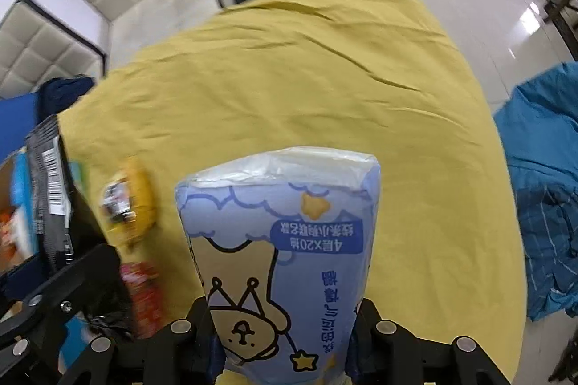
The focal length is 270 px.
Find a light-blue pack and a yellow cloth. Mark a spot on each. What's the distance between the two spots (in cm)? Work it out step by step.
Light-blue pack: at (278, 228), depth ~ 6.5 cm
Yellow cloth: at (347, 63), depth ~ 21.6 cm
Gap in the image plane ~ 14.3 cm
Depth gap = 21.6 - 6.5 = 15.1 cm
Straight-line distance = sqrt(gap in the image plane**2 + depth gap**2) = sqrt(14.3**2 + 15.1**2) = 20.8 cm
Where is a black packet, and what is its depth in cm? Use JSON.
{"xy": [67, 230], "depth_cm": 8.8}
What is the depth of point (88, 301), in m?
0.090
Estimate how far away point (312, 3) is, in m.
0.228
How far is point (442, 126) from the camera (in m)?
0.197
